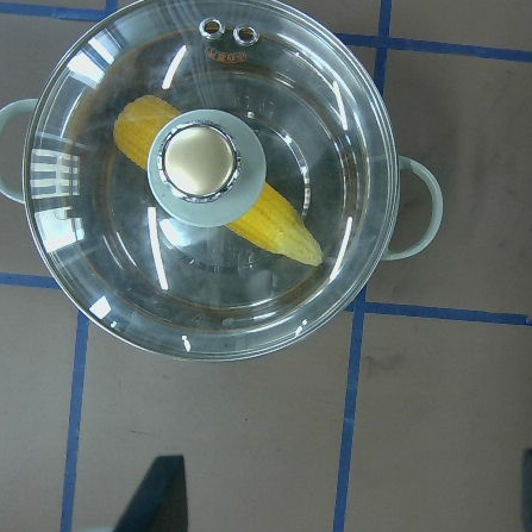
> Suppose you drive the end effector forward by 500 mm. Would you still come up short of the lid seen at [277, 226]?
no
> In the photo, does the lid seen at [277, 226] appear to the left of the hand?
yes
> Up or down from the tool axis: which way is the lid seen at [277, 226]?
up
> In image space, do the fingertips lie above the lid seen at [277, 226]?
no
